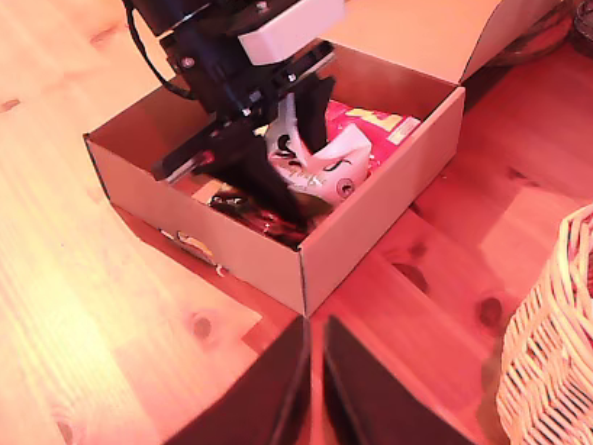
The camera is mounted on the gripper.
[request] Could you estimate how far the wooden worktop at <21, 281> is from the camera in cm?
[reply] 46.4
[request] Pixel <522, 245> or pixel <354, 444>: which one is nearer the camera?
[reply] pixel <354, 444>
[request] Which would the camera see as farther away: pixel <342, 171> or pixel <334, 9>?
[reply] pixel <342, 171>
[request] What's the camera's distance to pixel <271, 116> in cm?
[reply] 42.6
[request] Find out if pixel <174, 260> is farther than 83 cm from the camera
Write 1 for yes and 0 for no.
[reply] 0
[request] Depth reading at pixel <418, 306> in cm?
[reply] 42.7
